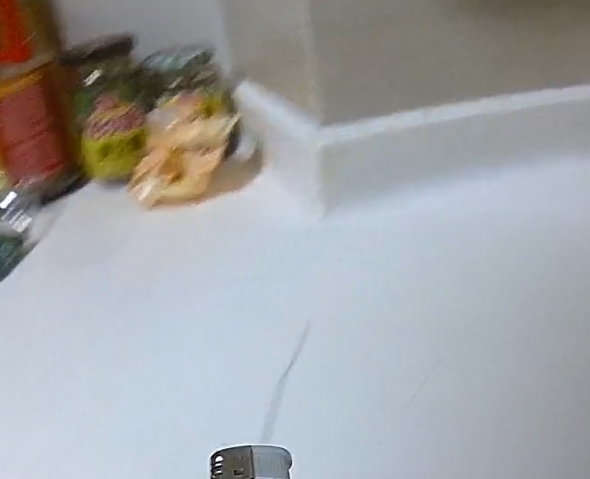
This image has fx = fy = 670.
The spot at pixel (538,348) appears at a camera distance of 31.3 cm.
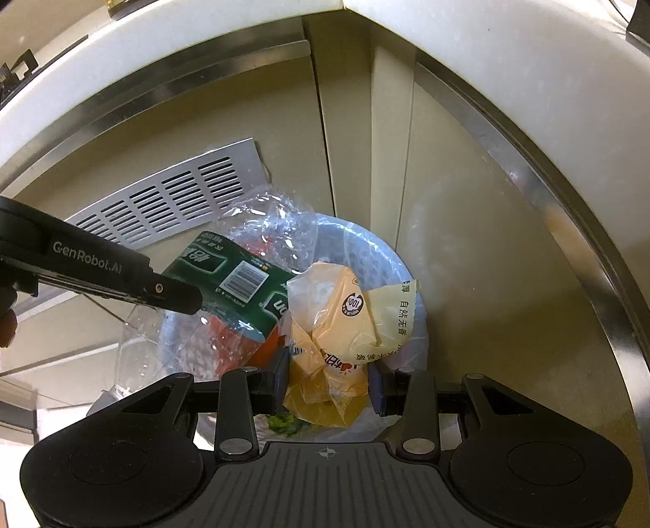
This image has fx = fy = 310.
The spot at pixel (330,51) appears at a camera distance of 19.3 cm.
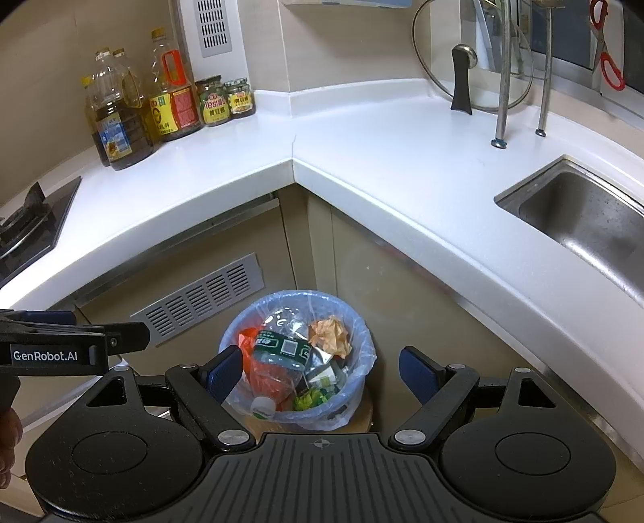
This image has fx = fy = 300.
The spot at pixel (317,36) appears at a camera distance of 48.1 cm.
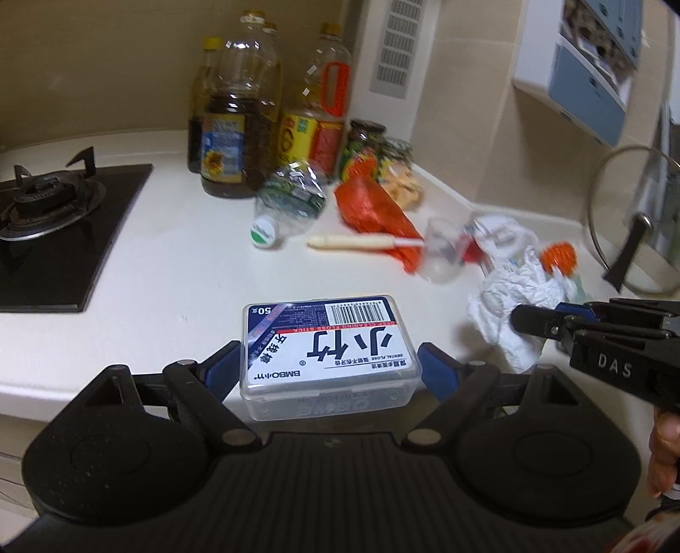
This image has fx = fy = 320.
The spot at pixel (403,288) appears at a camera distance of 33.5 cm.
